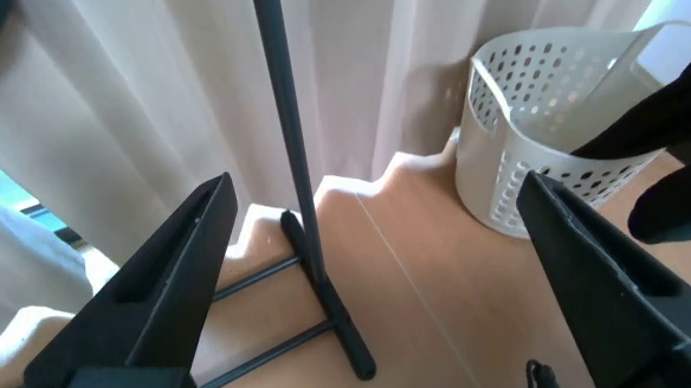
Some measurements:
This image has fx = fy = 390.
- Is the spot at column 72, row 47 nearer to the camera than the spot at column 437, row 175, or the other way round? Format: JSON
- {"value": "spot at column 72, row 47"}
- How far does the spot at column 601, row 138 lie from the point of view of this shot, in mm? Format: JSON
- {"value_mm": 604}
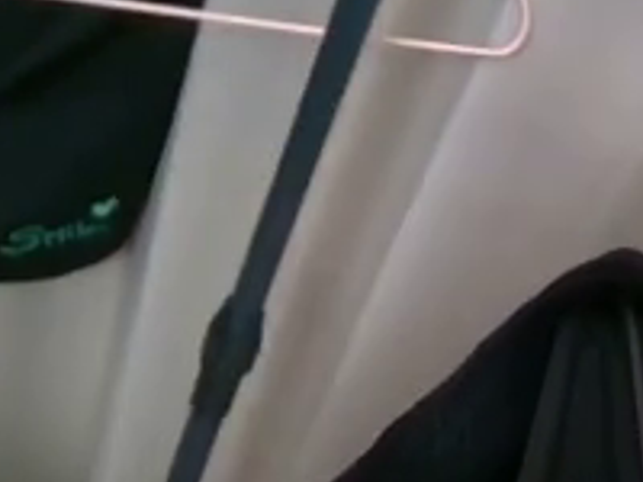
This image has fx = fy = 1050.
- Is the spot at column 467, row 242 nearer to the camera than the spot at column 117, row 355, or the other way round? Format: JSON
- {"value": "spot at column 467, row 242"}
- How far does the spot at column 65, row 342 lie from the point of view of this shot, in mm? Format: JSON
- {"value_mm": 1129}
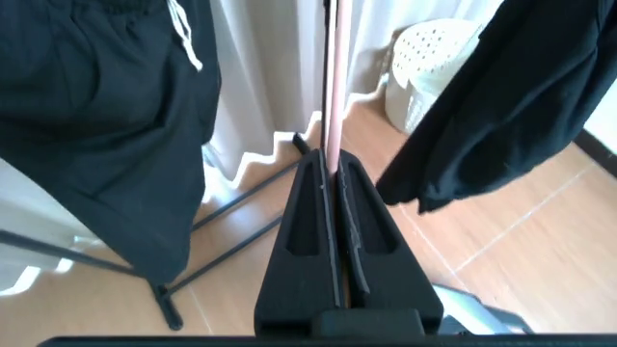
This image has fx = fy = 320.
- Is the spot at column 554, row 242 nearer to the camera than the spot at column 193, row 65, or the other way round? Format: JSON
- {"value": "spot at column 193, row 65"}
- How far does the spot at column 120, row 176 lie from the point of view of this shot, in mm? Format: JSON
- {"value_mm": 409}
